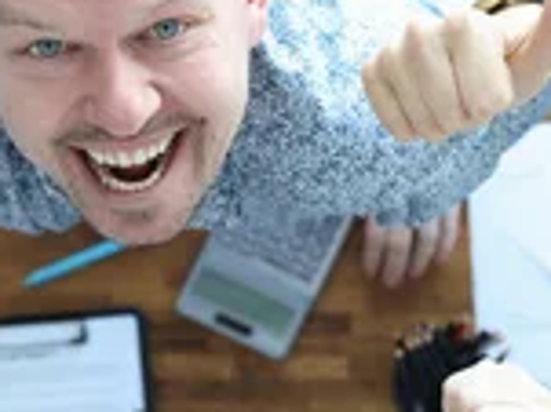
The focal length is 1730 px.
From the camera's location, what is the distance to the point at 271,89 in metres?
1.35

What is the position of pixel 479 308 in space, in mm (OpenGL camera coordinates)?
(182, -91, -1528)

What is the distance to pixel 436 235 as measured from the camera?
58.9 inches

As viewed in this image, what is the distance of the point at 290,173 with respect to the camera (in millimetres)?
1396

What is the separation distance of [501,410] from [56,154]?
359 millimetres

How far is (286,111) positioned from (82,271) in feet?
0.89

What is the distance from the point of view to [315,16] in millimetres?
1382

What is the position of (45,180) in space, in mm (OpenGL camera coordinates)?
(-184, 21, -1406)

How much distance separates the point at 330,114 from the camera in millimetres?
1352

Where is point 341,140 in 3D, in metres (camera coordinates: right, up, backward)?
(0.05, 0.05, -1.36)

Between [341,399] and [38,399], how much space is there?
0.26 metres

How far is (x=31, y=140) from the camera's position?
1203 mm

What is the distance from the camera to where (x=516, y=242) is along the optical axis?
154 centimetres

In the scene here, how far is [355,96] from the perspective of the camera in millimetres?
1375

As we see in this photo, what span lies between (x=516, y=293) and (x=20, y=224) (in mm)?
437

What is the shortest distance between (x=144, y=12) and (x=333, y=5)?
0.99 ft

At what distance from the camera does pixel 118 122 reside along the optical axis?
1167 millimetres
